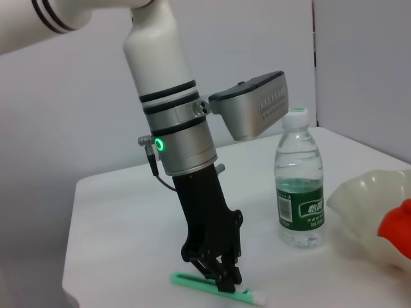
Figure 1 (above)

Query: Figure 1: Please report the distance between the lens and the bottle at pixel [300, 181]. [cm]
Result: 47.5 cm.
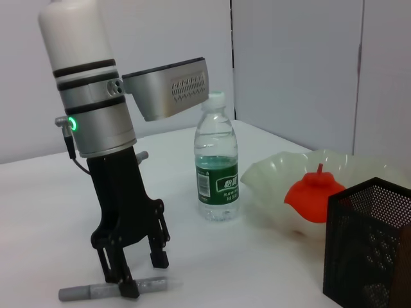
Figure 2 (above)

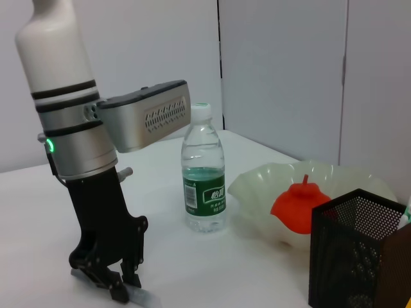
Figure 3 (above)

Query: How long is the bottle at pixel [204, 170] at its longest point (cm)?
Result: 17.8 cm.
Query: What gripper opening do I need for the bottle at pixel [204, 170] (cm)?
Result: 5.8 cm.
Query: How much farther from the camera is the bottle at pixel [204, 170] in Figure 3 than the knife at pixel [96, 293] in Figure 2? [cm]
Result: 10.9 cm.
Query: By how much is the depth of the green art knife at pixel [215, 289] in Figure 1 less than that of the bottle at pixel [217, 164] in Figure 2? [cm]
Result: 7.0 cm.
